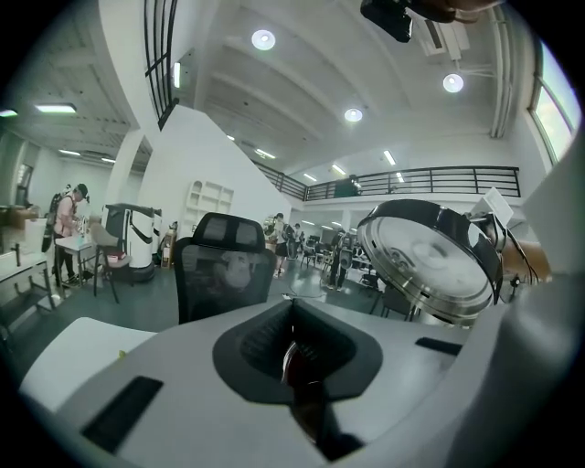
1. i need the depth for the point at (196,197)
2.827 m
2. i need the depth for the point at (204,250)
0.613 m
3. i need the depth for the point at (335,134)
5.404 m
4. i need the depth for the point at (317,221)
6.454 m
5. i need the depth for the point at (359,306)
2.599 m
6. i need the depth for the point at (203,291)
0.592 m
